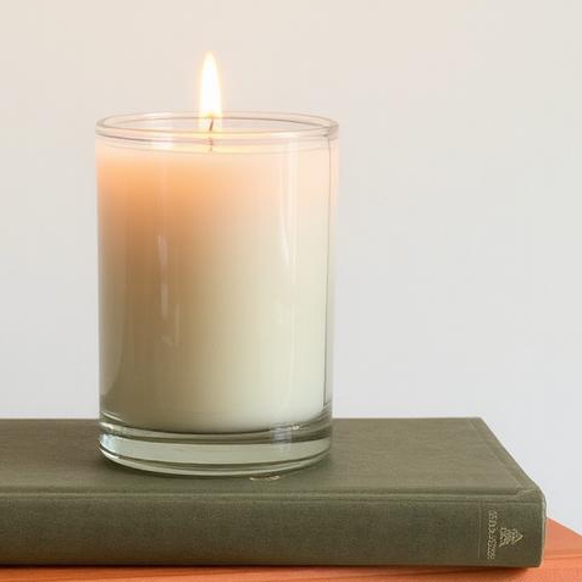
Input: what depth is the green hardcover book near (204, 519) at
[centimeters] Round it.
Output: About 75 centimeters
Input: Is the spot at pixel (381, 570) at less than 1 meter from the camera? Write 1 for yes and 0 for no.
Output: 1
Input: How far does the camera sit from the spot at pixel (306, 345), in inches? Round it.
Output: About 31 inches
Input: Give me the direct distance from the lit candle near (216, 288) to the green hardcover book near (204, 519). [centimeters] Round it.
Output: About 7 centimeters
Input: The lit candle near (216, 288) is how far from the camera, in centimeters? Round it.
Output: About 76 centimeters
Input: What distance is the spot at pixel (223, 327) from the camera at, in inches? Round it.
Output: About 30 inches
